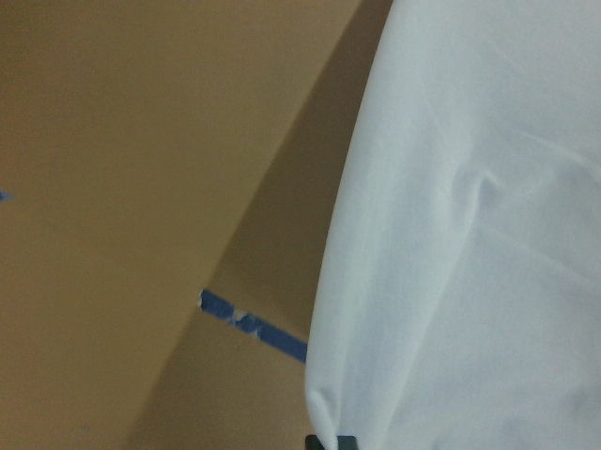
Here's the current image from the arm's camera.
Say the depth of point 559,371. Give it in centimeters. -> 21.7 cm
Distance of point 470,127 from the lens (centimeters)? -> 21.7 cm
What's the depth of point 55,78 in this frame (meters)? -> 0.199 m
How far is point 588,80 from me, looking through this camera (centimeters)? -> 23.0 cm
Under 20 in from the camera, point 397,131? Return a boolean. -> true
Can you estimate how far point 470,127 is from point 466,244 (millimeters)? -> 58 mm
